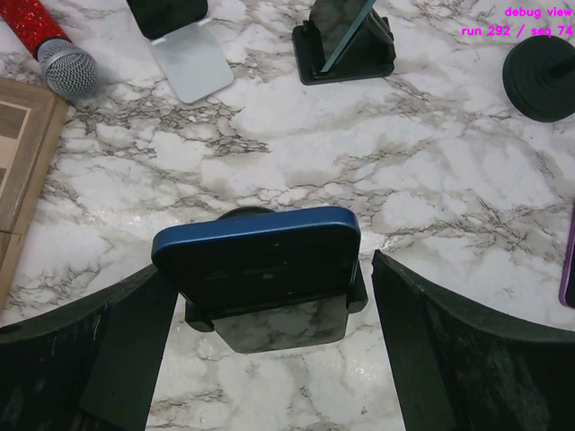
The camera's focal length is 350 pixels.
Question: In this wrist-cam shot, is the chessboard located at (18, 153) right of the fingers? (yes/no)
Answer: no

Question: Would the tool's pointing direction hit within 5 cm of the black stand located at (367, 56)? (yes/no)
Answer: no

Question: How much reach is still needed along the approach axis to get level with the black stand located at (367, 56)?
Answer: 32.8 cm

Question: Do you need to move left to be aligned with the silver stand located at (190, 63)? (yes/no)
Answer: yes

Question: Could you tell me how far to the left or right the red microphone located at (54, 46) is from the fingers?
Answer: left by 21.5 cm

